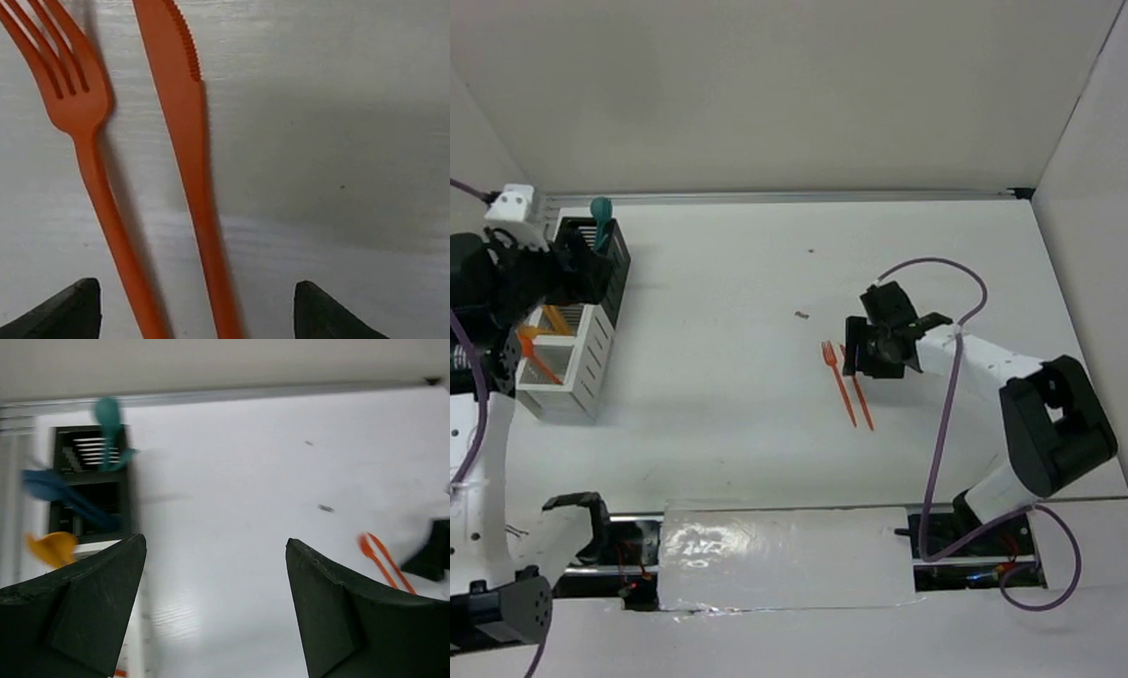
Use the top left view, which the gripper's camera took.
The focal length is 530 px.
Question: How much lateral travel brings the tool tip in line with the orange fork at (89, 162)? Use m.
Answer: Roughly 0.034 m to the left for the orange fork at (89, 162).

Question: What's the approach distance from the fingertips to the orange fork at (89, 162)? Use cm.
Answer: Around 4.1 cm forward.

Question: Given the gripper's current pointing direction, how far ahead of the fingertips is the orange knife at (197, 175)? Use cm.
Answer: Around 3.6 cm to go.

